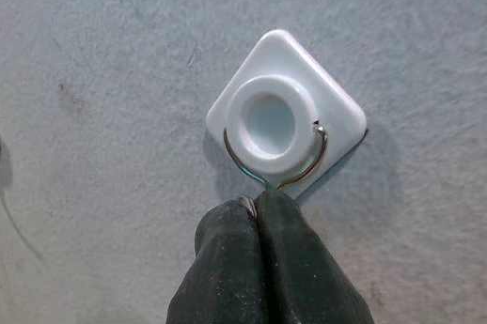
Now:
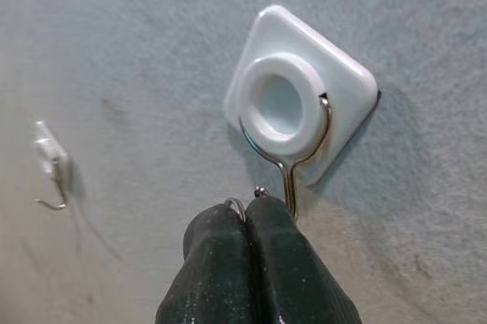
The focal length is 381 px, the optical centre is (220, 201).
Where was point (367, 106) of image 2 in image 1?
[354, 140]
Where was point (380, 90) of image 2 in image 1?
[368, 128]
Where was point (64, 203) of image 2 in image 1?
out of view
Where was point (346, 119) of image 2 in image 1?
[332, 149]
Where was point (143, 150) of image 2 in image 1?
[99, 146]
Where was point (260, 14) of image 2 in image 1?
[265, 35]
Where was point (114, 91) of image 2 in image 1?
[77, 78]
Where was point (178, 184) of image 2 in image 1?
[133, 186]
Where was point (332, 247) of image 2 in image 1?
hidden
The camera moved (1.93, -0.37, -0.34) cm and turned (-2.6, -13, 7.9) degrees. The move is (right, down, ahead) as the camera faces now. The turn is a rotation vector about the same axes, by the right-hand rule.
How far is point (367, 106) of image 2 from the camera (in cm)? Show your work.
In image 1: (354, 140)
Lens distortion: small
Without the rotation = (354, 140) rotated by (2.6, 13, -7.9) degrees = (451, 87)
Disparity in x = 451 − 367 = 84 px
Pixels from centre = 451 − 220 = 231 px
Depth = (focal length × move right − pixels from centre × move ahead) ÷ disparity = (381 × 1.93 − 231 × (-0.34)) ÷ 84 = (735.33 − (-78.54)) ÷ 84 = 813.87 ÷ 84 = 9.7 cm
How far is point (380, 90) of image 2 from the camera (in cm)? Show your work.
In image 1: (368, 128)
Lens distortion: small
Without the rotation = (368, 128) rotated by (2.6, 13, -7.9) degrees = (466, 71)
Disparity in x = 466 − 380 = 86 px
Pixels from centre = 466 − 220 = 246 px
Depth = (focal length × move right − pixels from centre × move ahead) ÷ disparity = (381 × 1.93 − 246 × (-0.34)) ÷ 86 = (735.33 − (-83.64)) ÷ 86 = 818.97 ÷ 86 = 9.5 cm
